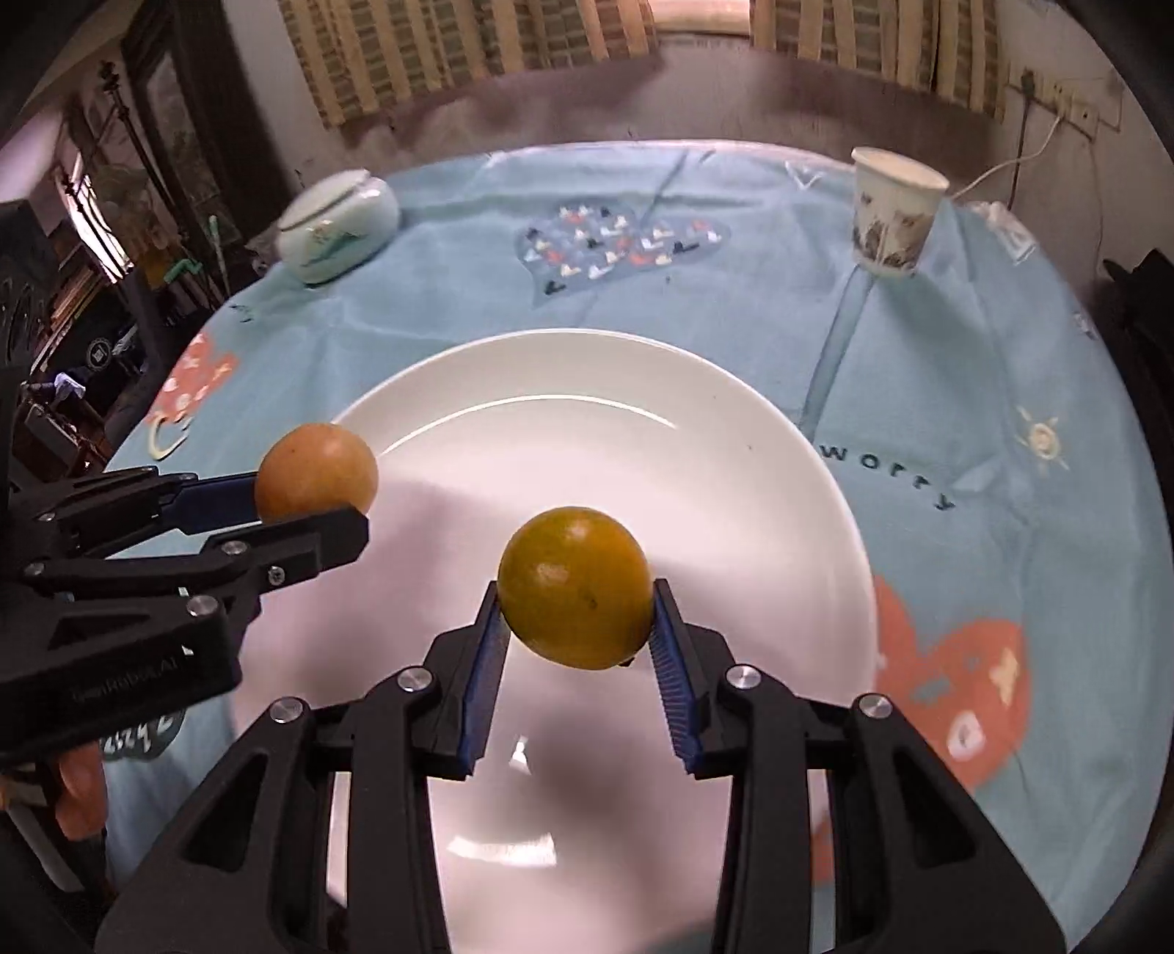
The real-world width of the yellow fruit at (572, 574) is close to 0.037 m.
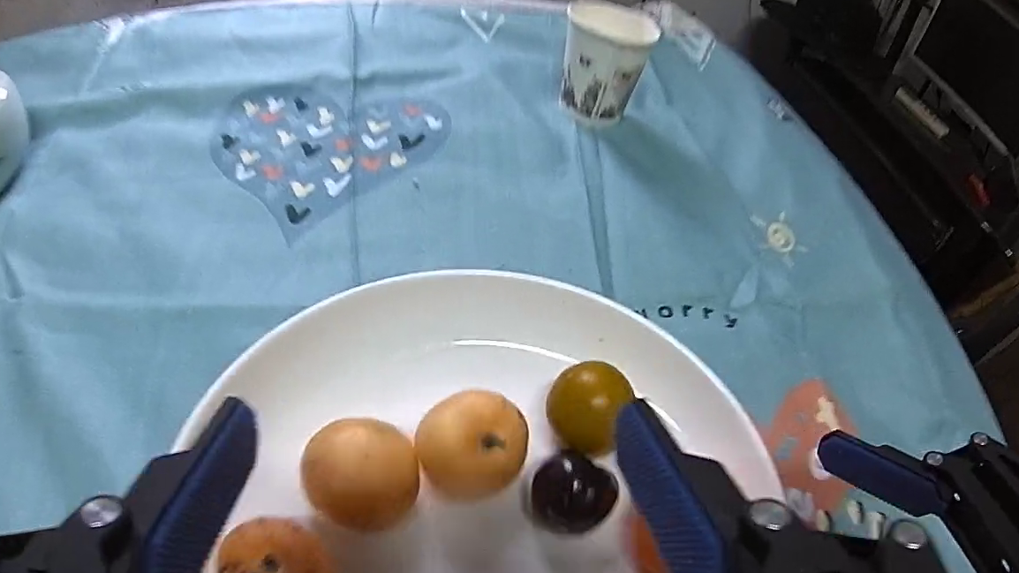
The real-world width of the pale yellow fruit at (470, 444) is close to 0.044 m.
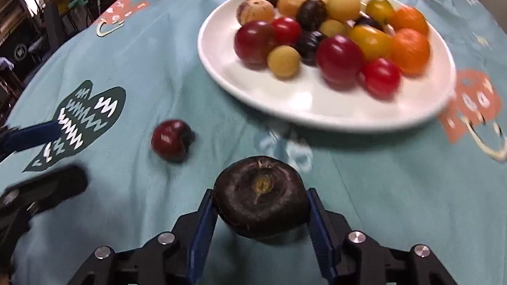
The real-world width of the dark wrinkled fruit at (260, 196) is close to 0.043 m.
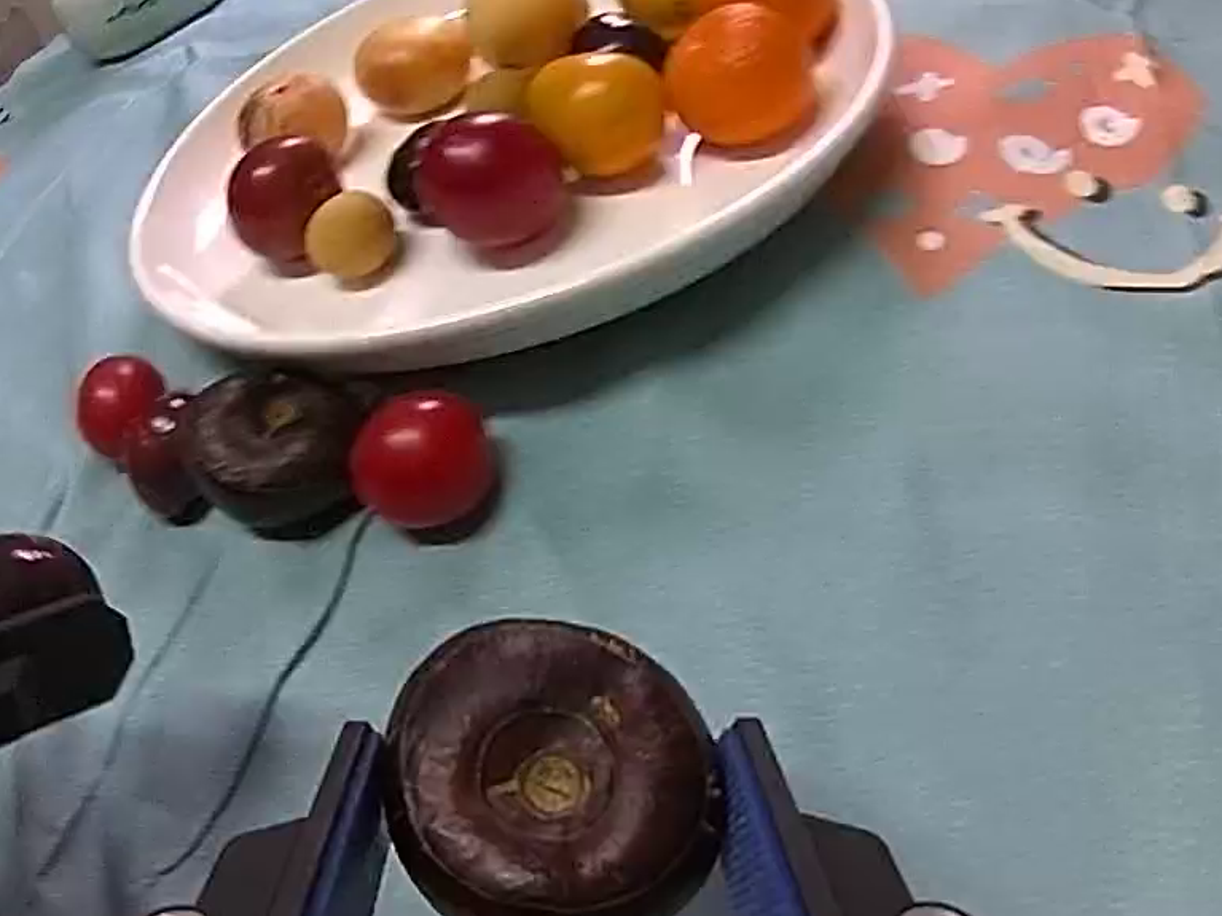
The real-world width of the red tomato at (426, 448) is close to 0.032 m.
